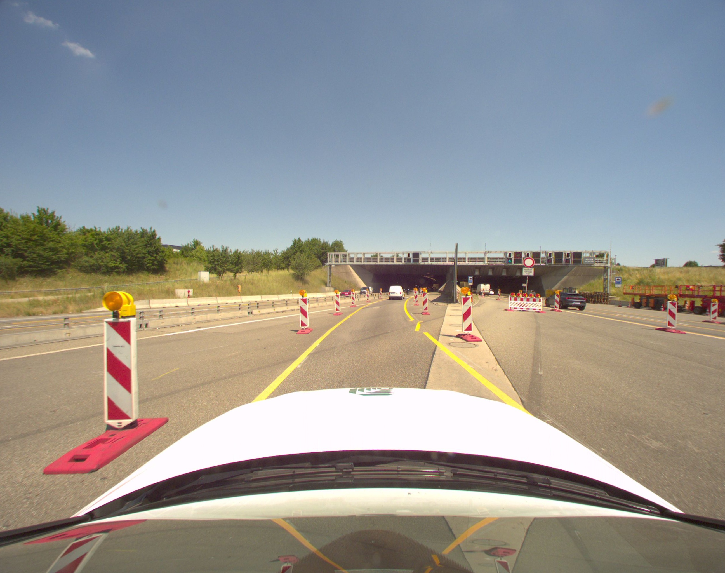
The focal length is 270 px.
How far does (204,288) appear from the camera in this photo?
114 feet

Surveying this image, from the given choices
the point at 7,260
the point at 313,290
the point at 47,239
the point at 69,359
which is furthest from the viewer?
the point at 313,290

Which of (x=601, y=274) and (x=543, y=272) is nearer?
(x=601, y=274)

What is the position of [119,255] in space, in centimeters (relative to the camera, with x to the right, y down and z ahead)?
(-3743, -443, 4085)

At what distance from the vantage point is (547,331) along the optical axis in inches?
394

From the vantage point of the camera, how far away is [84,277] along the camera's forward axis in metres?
35.6

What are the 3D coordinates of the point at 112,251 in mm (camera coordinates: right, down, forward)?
(-37745, -4941, 40216)

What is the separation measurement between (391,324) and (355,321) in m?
2.02

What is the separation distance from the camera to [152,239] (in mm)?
47008

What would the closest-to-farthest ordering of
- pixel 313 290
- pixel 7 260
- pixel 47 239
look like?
pixel 7 260 → pixel 47 239 → pixel 313 290

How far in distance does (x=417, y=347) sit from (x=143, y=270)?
54.6 meters

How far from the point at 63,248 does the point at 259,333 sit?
4302 centimetres

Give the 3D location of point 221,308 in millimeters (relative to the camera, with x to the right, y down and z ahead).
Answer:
(-8121, 1279, 15115)

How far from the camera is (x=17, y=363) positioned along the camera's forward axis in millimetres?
6032

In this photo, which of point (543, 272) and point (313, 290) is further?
point (543, 272)

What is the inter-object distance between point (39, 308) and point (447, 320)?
29085 mm

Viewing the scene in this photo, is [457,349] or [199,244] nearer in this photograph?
[457,349]

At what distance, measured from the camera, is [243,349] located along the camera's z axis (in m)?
6.89

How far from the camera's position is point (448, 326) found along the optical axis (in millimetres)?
10567

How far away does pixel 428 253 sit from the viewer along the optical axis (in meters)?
57.2

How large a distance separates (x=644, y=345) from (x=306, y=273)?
178 feet

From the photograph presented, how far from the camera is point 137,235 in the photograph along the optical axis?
42.9 metres

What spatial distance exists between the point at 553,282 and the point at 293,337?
7648 cm
